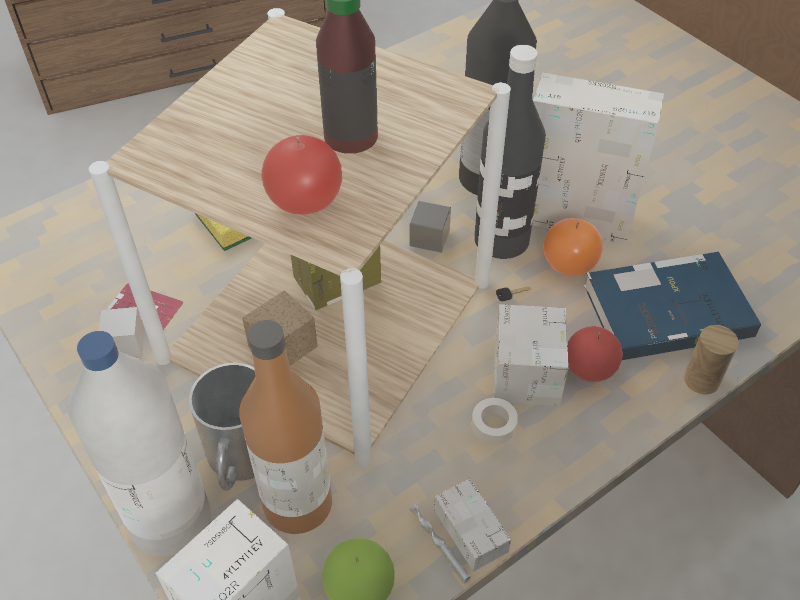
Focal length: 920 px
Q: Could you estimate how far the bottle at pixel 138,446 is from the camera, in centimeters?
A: roughly 80.2cm
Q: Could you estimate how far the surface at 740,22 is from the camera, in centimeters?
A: roughly 146.7cm
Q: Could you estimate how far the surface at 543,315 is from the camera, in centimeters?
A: roughly 106.8cm
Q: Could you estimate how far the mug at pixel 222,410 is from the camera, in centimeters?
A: roughly 104.6cm
